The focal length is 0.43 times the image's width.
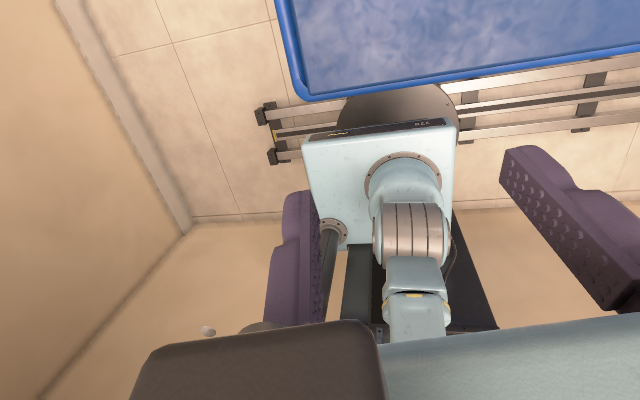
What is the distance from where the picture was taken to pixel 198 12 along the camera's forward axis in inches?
45.18

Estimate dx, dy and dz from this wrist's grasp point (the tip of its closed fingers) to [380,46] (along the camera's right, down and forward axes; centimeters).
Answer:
(10.9, -27.3, 38.9)

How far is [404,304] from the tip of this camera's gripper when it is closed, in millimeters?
315

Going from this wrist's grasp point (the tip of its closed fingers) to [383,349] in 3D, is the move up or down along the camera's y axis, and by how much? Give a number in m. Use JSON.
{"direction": "down", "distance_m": 0.027}

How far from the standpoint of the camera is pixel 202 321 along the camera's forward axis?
3.722ft

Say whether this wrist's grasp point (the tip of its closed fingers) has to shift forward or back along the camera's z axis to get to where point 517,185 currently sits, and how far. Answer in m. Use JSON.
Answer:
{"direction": "back", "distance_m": 0.018}

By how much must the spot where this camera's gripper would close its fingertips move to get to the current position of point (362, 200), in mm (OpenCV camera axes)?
(103, 0, 563)

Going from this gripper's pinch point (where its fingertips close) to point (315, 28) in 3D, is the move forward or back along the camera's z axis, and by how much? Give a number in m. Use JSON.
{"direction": "forward", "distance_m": 0.391}

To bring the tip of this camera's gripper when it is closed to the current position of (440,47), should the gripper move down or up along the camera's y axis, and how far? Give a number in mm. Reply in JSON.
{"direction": "up", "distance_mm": 263}

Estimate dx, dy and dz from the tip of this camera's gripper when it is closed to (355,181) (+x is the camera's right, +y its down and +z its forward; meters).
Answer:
(0.083, -0.044, 0.539)

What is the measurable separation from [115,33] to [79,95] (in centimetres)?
31.8

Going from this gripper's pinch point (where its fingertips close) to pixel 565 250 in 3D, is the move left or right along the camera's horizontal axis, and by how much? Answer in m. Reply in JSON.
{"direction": "right", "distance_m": 0.072}

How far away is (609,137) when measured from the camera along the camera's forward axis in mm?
1140

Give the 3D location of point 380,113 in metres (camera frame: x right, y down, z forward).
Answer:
(0.210, -0.300, 0.996)

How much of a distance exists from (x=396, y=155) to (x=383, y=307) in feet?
1.059

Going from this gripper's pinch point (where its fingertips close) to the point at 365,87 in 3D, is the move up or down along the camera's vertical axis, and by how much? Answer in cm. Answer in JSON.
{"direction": "up", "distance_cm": 21.8}

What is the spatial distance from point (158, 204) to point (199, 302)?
0.630 m

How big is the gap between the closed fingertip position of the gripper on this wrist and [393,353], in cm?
7.4

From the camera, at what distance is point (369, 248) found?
0.742 meters

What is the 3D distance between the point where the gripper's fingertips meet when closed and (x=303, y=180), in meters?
1.377
